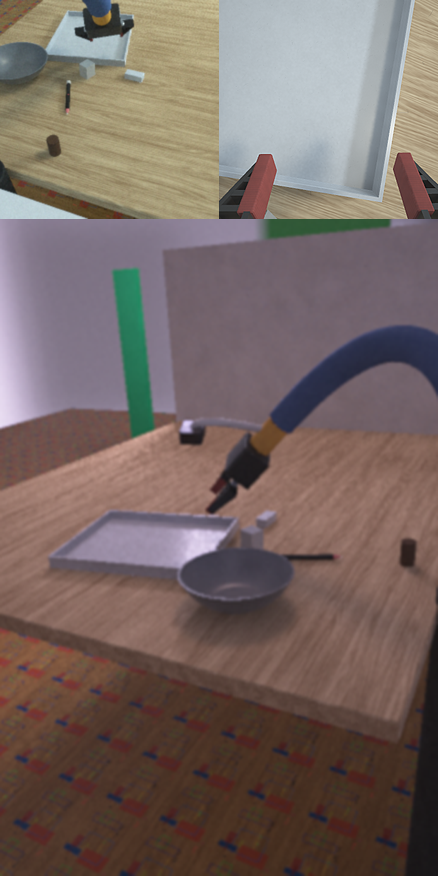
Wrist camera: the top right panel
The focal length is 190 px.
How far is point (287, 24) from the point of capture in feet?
0.636

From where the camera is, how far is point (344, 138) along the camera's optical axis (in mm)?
190

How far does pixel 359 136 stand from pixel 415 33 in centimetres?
13.2

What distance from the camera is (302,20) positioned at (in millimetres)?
196

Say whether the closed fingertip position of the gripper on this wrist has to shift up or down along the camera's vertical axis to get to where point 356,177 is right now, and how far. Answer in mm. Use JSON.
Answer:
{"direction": "down", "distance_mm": 35}

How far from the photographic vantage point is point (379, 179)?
0.175m

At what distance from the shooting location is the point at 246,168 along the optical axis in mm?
179

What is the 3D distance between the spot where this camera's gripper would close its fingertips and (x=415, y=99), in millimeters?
133

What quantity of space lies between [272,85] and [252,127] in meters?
0.045

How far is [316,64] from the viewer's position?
0.194 metres

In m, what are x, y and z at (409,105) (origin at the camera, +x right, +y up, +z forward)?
(0.088, 0.005, 0.203)

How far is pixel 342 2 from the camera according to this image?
0.202 m

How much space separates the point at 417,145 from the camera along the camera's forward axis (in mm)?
201

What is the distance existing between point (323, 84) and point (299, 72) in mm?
28

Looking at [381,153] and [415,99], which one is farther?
[415,99]

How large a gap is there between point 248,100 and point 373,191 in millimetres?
151

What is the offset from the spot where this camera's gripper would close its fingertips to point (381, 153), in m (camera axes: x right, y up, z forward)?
(0.048, -0.010, 0.065)

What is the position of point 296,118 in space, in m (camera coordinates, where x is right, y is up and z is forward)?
(-0.031, -0.009, 0.187)

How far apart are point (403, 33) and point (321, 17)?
0.284 feet

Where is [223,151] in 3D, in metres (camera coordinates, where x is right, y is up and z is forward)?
(-0.098, -0.039, 0.178)

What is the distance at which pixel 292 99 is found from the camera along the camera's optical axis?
0.188 meters

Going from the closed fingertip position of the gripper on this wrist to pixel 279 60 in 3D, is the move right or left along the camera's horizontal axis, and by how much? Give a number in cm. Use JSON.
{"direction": "left", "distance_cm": 5.3}

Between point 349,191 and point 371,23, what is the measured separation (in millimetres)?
173
